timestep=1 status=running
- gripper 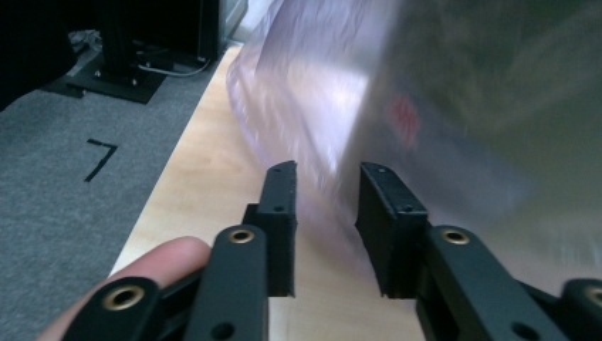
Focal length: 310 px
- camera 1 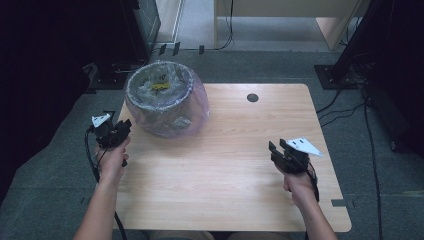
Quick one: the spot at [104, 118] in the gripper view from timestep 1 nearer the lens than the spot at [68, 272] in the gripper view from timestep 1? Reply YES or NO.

NO

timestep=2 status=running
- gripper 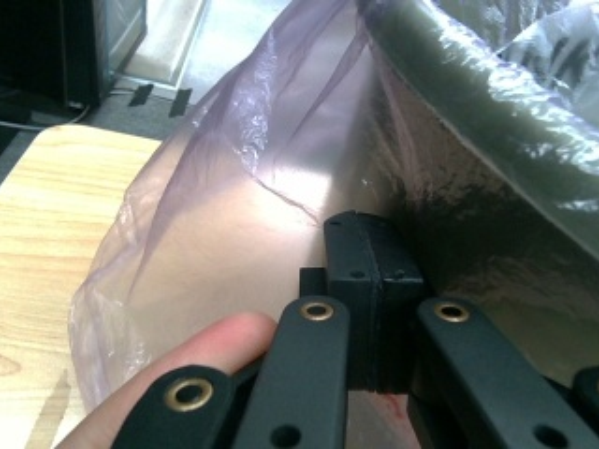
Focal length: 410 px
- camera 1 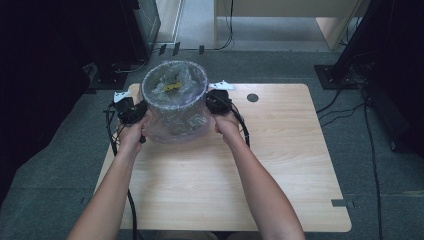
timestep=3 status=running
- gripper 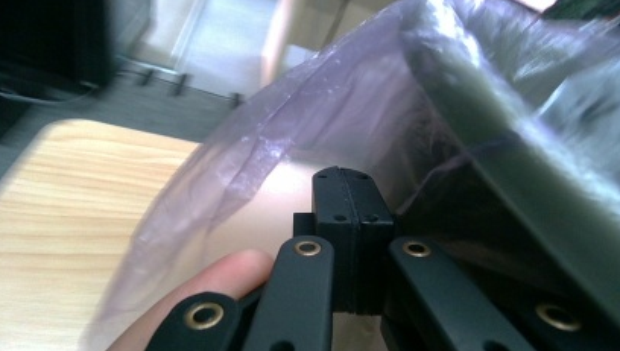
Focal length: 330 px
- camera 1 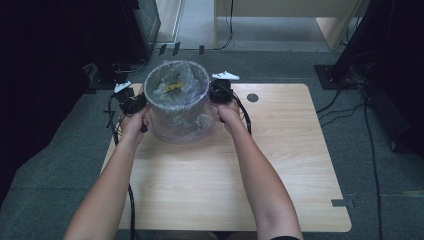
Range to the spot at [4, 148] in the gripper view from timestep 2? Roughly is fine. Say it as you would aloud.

one hundred fourteen centimetres

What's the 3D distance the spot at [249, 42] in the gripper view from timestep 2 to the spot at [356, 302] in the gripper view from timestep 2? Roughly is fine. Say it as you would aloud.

two hundred twenty-two centimetres

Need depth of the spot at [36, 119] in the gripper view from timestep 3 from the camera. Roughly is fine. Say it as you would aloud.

one hundred six centimetres

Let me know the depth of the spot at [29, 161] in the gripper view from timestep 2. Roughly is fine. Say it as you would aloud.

twenty-nine centimetres

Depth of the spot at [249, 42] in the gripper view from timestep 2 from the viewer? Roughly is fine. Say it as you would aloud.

two hundred eight centimetres

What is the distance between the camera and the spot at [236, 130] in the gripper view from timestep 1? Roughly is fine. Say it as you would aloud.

twenty-eight centimetres

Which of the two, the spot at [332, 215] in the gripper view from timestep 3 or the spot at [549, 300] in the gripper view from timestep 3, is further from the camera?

the spot at [332, 215] in the gripper view from timestep 3

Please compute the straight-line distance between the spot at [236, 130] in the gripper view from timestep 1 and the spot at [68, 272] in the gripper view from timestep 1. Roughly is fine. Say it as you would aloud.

seventy-seven centimetres

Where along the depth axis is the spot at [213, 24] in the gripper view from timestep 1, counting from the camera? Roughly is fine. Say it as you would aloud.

one hundred twenty-three centimetres

